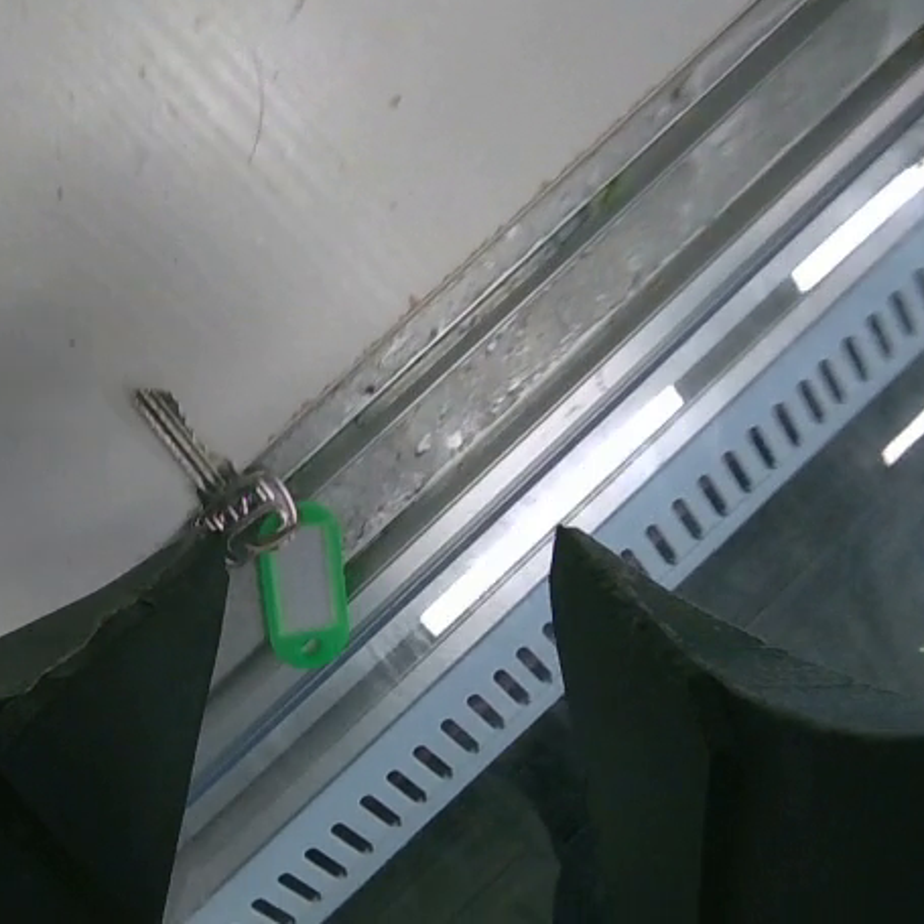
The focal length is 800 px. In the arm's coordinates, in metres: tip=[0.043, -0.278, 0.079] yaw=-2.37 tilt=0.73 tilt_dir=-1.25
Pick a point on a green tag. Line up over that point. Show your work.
Green tag: at (301, 577)
Spot straight below the gripper: (310, 463)
Error right in the picture ~ -0.003 m
Error up in the picture ~ -0.030 m
Picture right, in the arm's axes = (cos(yaw), sin(yaw)) = (cos(-2.37), sin(-2.37)) = (-0.717, -0.697)
Picture up, in the arm's axes = (-sin(yaw), cos(yaw)) = (0.697, -0.717)
Move = error right * picture right + error up * picture up = -0.003 * (-0.717, -0.697) + (-0.030) * (0.697, -0.717) = (-0.019, 0.024) m
New position = tip + move = (0.043, -0.278) + (-0.019, 0.024) = (0.024, -0.254) m
Length of the move = sqrt((-0.019)**2 + 0.024**2) = 0.031 m
Lined up before the move (within 0.02 m)? 0.031 >= 0.02, so no
